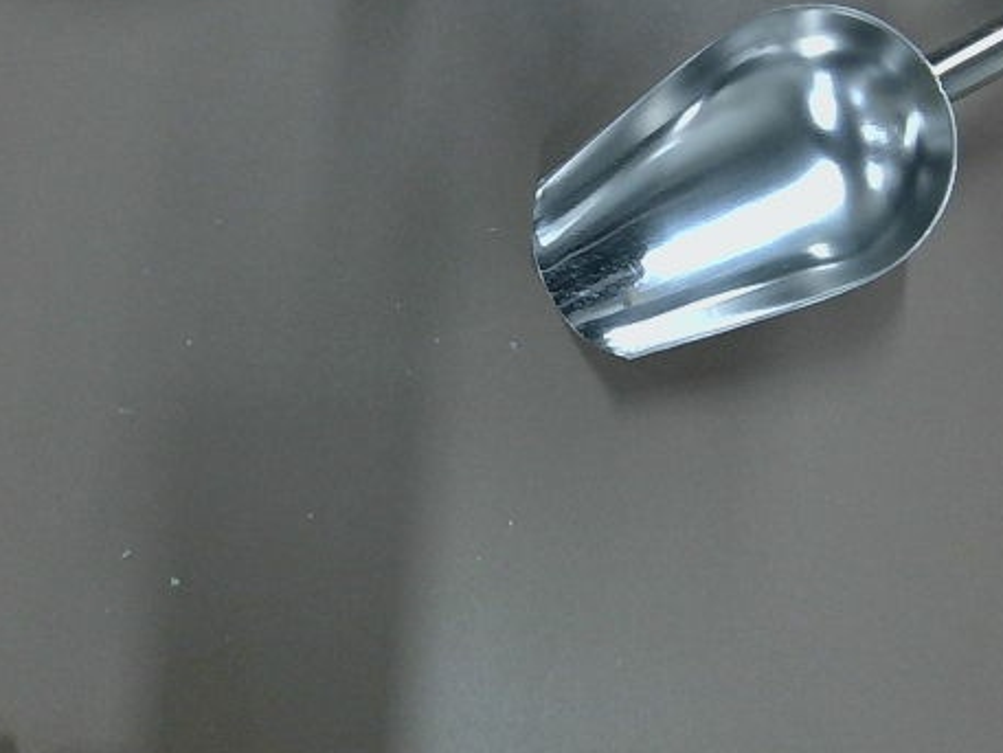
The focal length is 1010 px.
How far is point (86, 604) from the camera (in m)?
0.350
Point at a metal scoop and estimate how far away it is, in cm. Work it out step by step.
Position in the image: (782, 170)
Opposite edges: (802, 6), (930, 226)
Size in the image = sqrt((930 - 802)^2 + (226 - 6)^2) = 255 px
Real size ≈ 8.5 cm
Depth = focal length * real size / size in the image = 1010 * 8.5 / 255 = 33.7 cm
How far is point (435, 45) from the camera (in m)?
0.376
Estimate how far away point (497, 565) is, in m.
0.357
